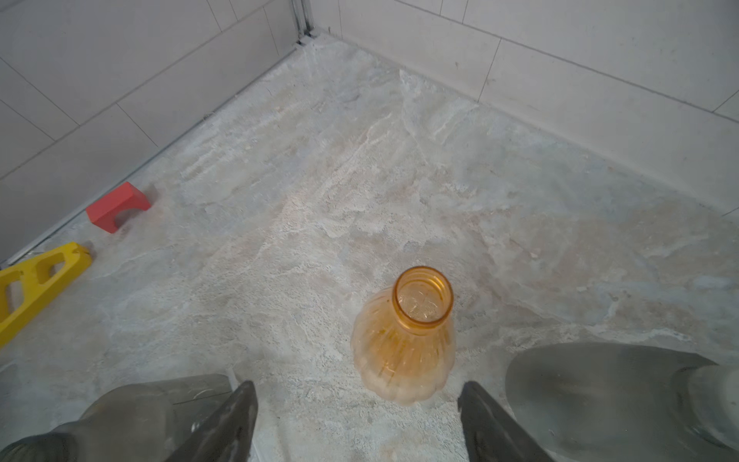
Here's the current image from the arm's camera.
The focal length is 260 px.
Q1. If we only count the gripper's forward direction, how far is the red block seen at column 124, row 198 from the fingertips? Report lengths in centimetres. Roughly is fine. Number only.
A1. 28

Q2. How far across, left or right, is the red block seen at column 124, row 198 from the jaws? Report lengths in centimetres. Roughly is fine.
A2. 32 left

